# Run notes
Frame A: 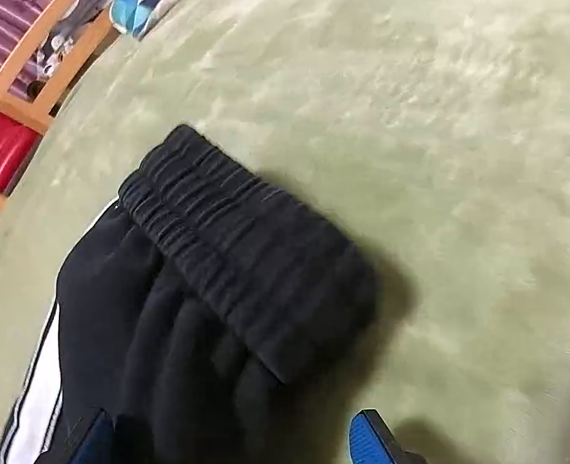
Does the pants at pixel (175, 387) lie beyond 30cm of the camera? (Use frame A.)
No.
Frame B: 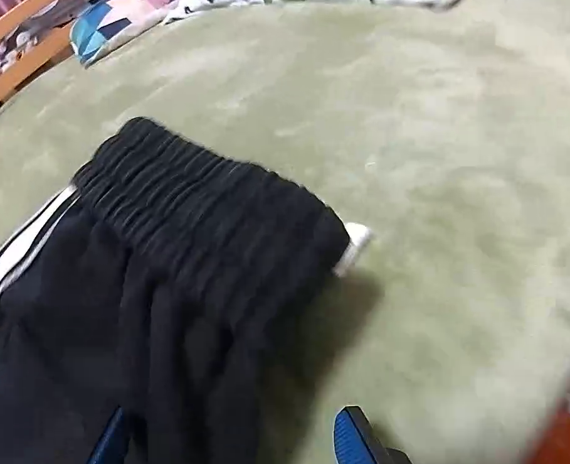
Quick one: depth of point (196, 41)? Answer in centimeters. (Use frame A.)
Along the camera's viewing axis, point (196, 41) is 49.7cm out.
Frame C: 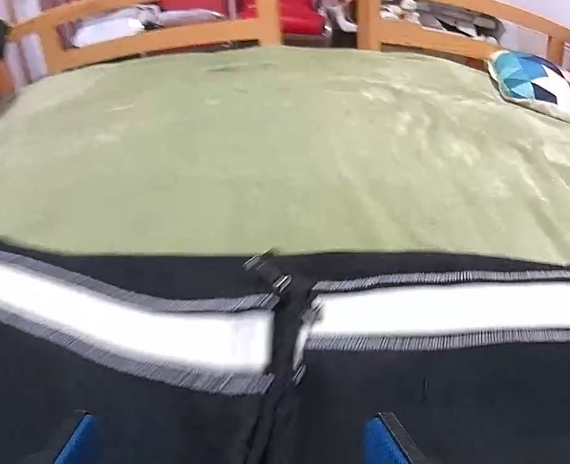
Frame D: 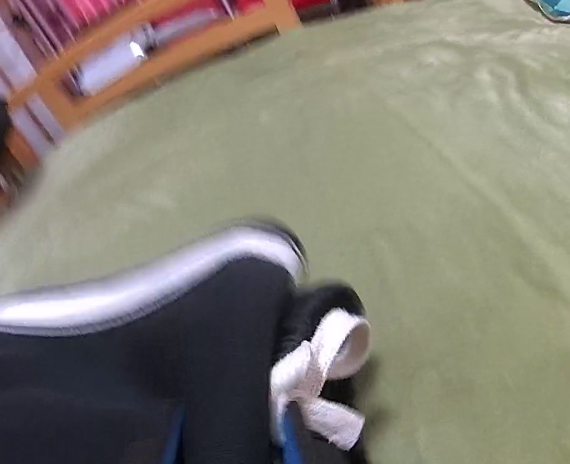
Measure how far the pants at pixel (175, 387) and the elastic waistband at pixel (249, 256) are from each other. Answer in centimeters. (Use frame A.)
The segment joining the pants at pixel (175, 387) and the elastic waistband at pixel (249, 256) has a length of 5.3cm.
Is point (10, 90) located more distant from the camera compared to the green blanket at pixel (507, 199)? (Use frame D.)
Yes.
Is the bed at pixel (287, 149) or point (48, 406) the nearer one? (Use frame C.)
Between point (48, 406) and the bed at pixel (287, 149), the nearer to the camera turns out to be point (48, 406).
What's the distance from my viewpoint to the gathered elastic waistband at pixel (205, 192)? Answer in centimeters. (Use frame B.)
The gathered elastic waistband at pixel (205, 192) lies at roughly 13.9cm from the camera.
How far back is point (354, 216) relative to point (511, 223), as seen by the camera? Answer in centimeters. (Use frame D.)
Compared with point (511, 223), point (354, 216) is farther from the lens by 6.1cm.
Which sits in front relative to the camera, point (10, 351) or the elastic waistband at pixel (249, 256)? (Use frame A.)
Looking at point (10, 351) and the elastic waistband at pixel (249, 256), the camera sits closer to the elastic waistband at pixel (249, 256).
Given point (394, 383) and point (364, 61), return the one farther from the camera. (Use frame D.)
Of the pair point (394, 383) and point (364, 61), the one farther out is point (364, 61).
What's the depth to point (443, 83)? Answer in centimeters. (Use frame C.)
The depth at point (443, 83) is 79.9cm.
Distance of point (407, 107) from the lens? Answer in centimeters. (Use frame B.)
Point (407, 107) has a depth from the camera of 23.4cm.
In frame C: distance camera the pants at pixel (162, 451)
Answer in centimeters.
The distance between the lens and the pants at pixel (162, 451) is 14.5cm.
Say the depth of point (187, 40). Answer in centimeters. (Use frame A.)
Measured from the camera, point (187, 40) is 52.5cm away.
